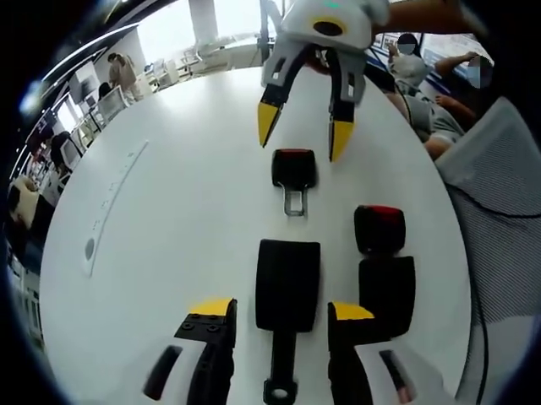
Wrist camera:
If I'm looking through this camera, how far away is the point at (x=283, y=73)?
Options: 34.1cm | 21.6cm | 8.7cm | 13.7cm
13.7cm
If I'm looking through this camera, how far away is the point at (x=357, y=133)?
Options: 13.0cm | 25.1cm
25.1cm
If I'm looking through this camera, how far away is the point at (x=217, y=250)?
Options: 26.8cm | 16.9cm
16.9cm
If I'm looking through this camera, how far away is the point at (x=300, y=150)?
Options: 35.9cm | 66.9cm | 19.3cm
19.3cm
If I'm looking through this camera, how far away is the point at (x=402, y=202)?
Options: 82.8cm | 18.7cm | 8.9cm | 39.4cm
18.7cm
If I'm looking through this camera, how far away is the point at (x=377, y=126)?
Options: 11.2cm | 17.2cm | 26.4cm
26.4cm
